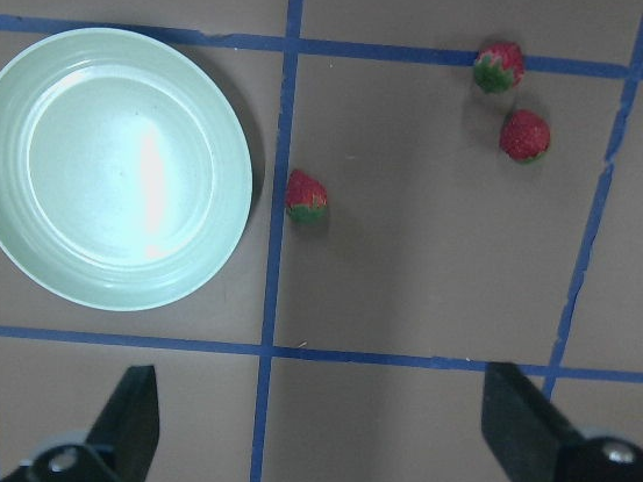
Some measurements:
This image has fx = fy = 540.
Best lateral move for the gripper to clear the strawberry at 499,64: left.
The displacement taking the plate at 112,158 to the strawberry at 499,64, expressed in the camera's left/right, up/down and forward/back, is 0.262 m right, 0.053 m up and 0.047 m back.
